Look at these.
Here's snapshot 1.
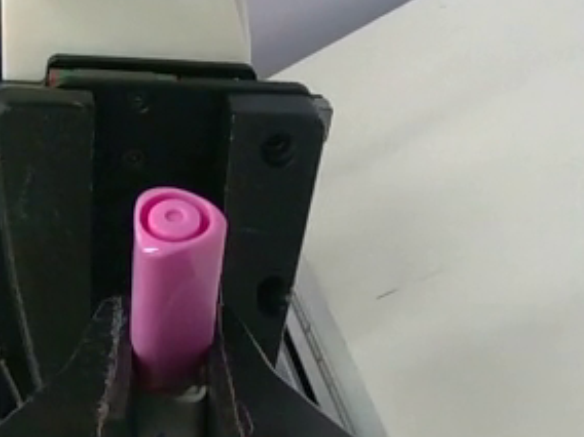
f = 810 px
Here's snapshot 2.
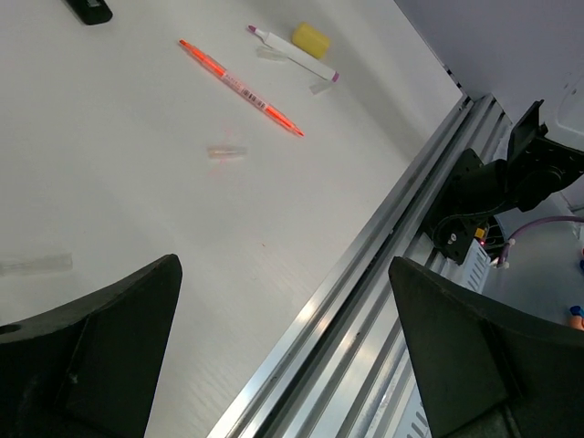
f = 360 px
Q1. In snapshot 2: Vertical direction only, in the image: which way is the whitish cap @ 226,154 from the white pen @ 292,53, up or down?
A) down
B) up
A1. A

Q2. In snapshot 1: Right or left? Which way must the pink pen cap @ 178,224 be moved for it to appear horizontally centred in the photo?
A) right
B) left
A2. A

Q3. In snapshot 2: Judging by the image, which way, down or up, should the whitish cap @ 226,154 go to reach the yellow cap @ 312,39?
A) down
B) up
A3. B

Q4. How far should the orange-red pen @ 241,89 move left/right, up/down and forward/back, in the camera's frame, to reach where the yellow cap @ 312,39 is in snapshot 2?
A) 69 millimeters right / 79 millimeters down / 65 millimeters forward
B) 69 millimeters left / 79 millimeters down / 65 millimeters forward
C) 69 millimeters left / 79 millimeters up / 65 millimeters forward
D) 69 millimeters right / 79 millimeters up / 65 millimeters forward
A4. D

